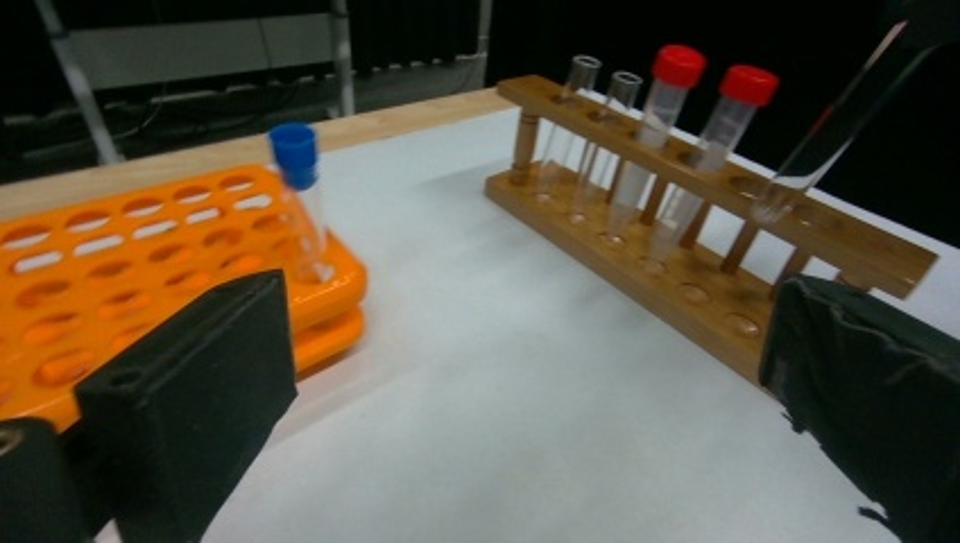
Question: To get rid of the part of the orange rack @ [112, 259] with a single half-width crop, which side should I cut away, left or right?
Answer: left

Question: To put the orange rack @ [112, 259] at the image centre by turning the camera, should the camera turn left or right?
Answer: left

